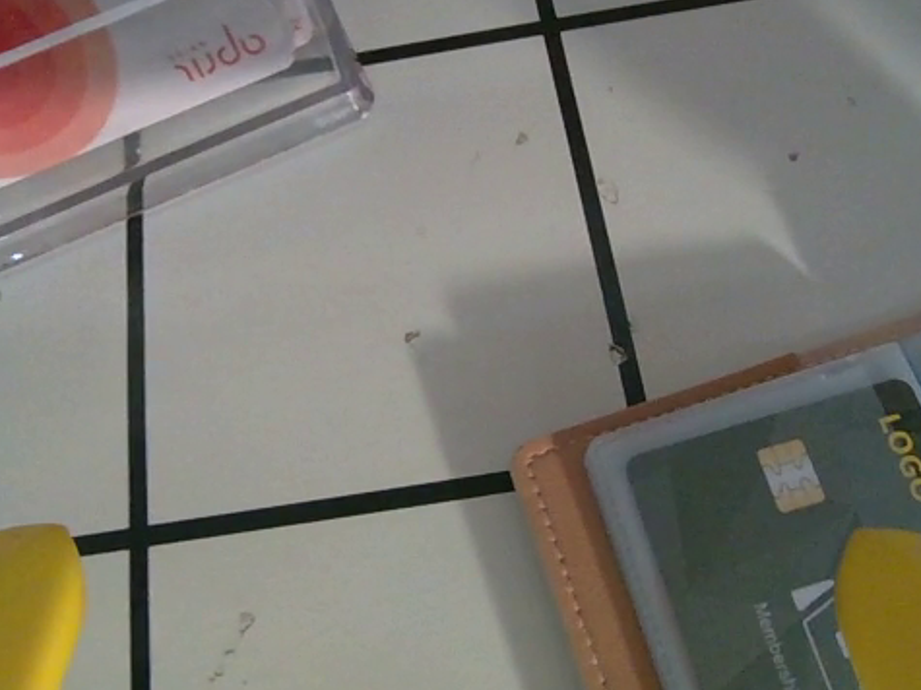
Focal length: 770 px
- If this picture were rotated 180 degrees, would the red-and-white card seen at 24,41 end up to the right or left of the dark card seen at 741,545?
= right
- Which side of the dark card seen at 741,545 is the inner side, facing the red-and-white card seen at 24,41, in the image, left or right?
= left
